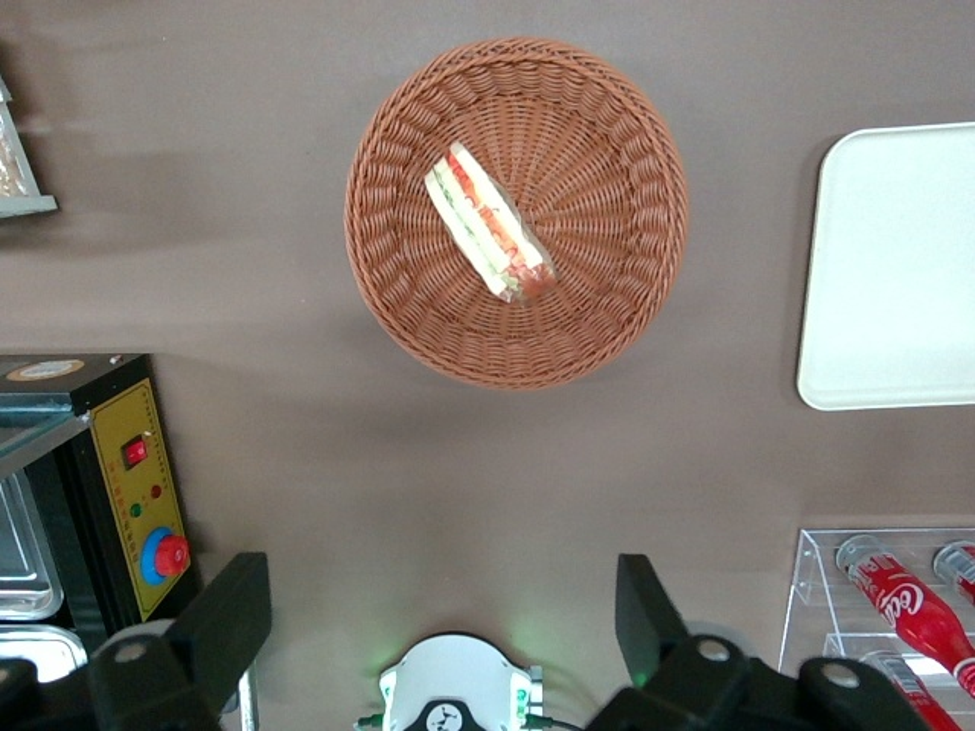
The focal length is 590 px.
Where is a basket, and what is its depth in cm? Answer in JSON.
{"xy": [610, 305], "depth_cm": 55.4}
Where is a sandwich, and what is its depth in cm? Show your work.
Pixel: (488, 223)
Endpoints: (440, 159), (534, 295)
Apparent size = √((534 - 440)² + (295 - 159)²) = 165 px
Actual size ≈ 14.2 cm
Depth = focal length · actual size / apparent size = 590 · 14.2 / 165 = 50.8 cm
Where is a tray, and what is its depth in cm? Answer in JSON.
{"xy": [896, 258], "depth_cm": 55.3}
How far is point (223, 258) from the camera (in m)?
0.579
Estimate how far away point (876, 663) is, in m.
0.603
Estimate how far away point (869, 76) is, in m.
0.505
